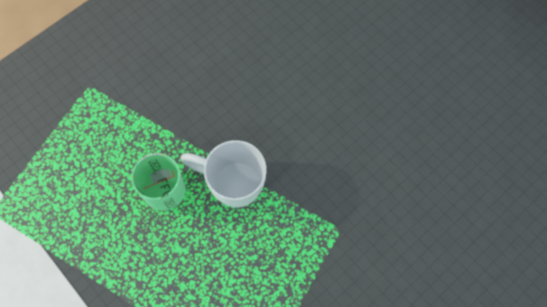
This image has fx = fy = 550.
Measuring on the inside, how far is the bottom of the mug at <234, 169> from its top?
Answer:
2.7 inches
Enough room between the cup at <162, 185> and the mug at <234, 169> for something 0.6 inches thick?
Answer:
no
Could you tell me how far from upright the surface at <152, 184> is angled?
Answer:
90°
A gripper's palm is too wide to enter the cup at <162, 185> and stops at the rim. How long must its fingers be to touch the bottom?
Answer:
2.4 inches
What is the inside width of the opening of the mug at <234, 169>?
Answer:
3.1 inches
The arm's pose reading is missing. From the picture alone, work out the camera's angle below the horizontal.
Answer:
71°
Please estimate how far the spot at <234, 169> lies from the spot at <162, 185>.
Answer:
4.2 inches
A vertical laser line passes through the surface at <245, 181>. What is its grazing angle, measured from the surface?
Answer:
90°
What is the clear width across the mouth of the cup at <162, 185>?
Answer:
2.4 inches
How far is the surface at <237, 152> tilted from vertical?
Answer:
6°
